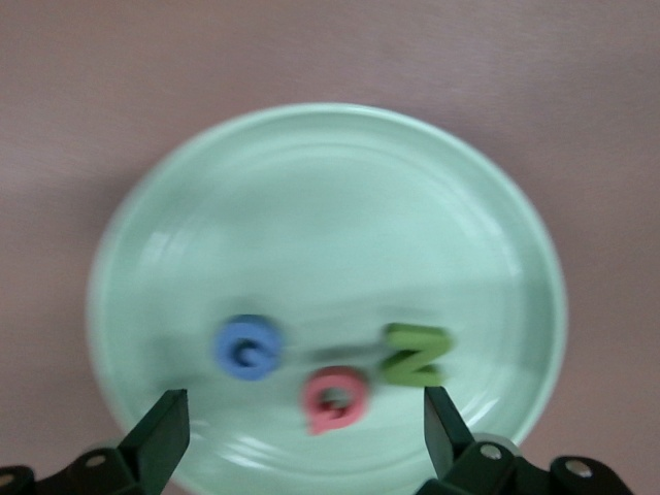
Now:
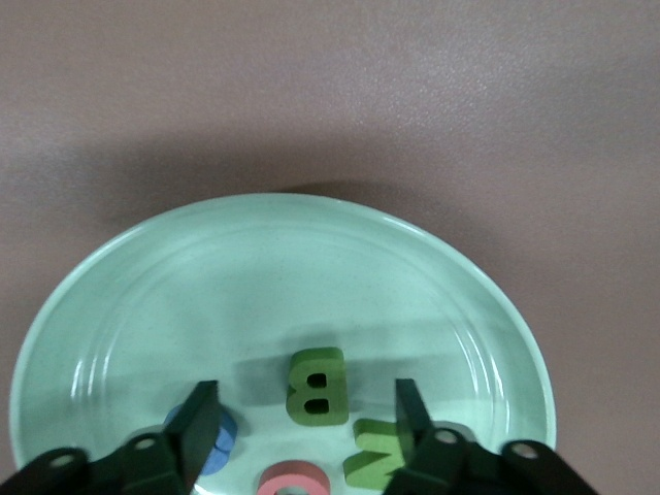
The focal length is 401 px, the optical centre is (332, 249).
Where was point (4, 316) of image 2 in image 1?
[81, 248]
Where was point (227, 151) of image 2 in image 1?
[266, 87]
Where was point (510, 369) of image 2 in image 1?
[519, 259]
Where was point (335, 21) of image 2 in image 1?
out of view
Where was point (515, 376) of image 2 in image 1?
[523, 265]
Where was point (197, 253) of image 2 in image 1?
[245, 176]
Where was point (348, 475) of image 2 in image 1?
[383, 373]
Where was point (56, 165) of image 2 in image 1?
[122, 110]
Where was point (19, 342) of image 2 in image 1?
[93, 272]
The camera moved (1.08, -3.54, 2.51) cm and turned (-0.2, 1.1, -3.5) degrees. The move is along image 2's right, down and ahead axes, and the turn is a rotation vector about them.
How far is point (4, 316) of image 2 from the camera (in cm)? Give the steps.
Same point in image 1: (81, 248)
Lens distortion: small
Without the rotation = (81, 248) rotated by (0.2, -1.1, 3.5) degrees = (71, 231)
Shift in y = 231 - 316 = -85 px
Pixels from centre = 231 - 249 = -18 px
Depth = (focal length * move down - pixels from centre * move ahead) / shift = (401 * (-3.54) - (-18) * 2.51) / (-85) = (-1419.54 - (-45.18)) / (-85) = -1374.36 / (-85) = 16.2 cm
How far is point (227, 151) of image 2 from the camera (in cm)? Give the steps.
Same point in image 1: (266, 87)
Lens distortion: small
Without the rotation = (266, 87) rotated by (0.2, -1.1, 3.5) degrees = (268, 81)
Shift in y = 81 - 151 = -70 px
Pixels from centre = 81 - 249 = -168 px
Depth = (focal length * move down - pixels from centre * move ahead) / shift = (401 * (-3.54) - (-168) * 2.51) / (-70) = (-1419.54 - (-421.68)) / (-70) = -997.86 / (-70) = 14.3 cm
